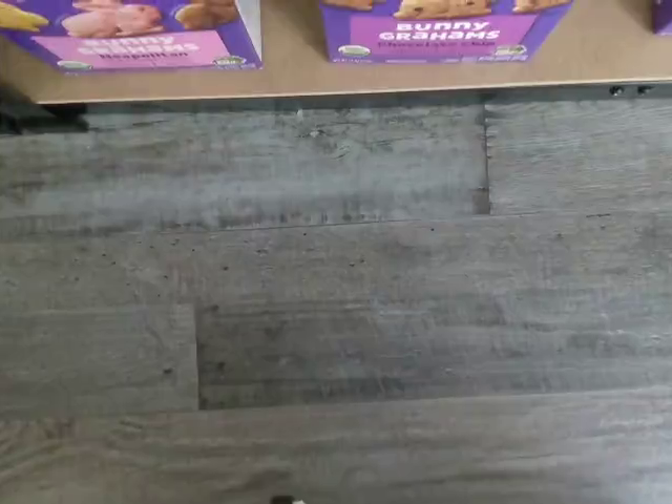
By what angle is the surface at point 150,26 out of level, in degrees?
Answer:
88
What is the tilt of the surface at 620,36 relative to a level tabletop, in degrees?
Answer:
1
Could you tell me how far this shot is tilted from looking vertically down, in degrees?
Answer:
4
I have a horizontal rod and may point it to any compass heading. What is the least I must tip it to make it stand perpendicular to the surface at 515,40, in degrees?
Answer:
1
